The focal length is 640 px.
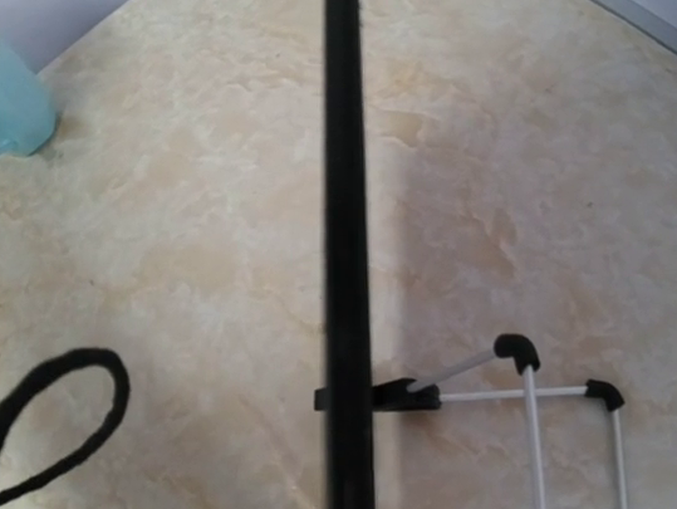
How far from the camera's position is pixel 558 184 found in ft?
1.382

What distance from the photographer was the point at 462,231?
16.68 inches

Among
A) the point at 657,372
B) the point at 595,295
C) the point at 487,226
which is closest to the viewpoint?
the point at 657,372

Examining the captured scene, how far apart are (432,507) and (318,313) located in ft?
0.474

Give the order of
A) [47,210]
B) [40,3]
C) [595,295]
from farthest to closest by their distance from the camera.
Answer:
[40,3]
[47,210]
[595,295]

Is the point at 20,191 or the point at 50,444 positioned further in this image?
the point at 20,191

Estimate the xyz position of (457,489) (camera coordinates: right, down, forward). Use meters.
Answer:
(0.070, 0.137, 0.358)

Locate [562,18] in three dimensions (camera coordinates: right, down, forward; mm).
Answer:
(177, -188, 478)

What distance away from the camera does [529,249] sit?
1.337ft

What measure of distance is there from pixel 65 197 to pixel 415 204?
0.973 ft

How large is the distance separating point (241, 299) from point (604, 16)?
355 mm

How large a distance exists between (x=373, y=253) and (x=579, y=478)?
194 millimetres

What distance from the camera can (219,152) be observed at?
500mm

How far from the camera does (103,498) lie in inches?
15.98

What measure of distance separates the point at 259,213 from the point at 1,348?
0.237 m

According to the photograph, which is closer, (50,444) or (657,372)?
(657,372)

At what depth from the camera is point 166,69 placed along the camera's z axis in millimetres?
554

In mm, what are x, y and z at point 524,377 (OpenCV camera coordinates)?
(112, 74, 373)

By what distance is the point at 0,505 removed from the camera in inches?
16.56

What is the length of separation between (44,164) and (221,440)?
12.24 inches

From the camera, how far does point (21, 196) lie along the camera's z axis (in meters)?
0.537

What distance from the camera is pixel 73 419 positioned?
435 mm

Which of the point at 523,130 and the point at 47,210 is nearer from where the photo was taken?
the point at 523,130
